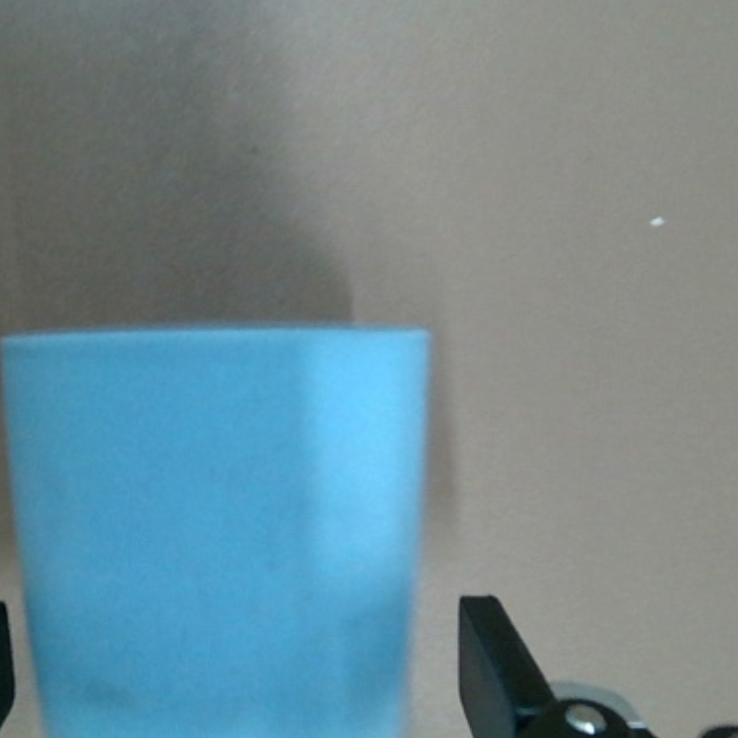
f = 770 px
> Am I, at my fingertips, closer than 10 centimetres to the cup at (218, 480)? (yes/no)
yes
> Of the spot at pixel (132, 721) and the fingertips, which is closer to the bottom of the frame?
the spot at pixel (132, 721)
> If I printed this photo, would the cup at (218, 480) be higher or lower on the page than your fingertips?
higher
